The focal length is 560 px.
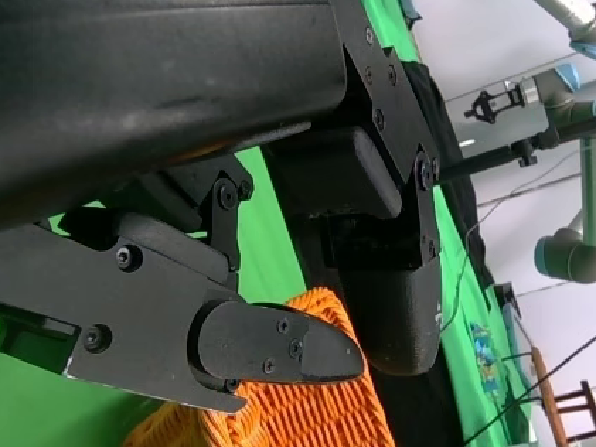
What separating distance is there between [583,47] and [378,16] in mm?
703

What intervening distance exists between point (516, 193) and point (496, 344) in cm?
78.8

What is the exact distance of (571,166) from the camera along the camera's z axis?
65.47 inches

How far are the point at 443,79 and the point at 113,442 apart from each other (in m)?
1.637

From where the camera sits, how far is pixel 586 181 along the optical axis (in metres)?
1.234

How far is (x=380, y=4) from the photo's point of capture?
3.602 ft

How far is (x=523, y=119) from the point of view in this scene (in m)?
1.377

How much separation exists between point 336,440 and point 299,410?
0.033 m

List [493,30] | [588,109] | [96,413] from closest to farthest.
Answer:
[96,413]
[588,109]
[493,30]

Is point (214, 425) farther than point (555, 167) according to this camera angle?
No

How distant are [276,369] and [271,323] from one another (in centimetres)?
1.2

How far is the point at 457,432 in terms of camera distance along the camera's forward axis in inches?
31.54

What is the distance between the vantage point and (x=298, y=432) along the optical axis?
1.237 ft

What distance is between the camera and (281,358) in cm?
13.1

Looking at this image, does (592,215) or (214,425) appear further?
(592,215)

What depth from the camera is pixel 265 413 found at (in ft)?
1.246

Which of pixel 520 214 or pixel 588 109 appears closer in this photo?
pixel 588 109

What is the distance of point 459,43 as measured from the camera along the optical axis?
1.681 m

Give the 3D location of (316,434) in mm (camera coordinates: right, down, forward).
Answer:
(13, 147, 377)

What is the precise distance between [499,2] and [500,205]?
0.617 meters

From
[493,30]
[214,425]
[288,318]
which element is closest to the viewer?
[288,318]

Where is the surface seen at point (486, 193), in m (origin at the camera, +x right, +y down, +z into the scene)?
(0.614, -0.100, 1.763)

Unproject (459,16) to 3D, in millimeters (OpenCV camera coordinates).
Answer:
(489, -627, 1666)
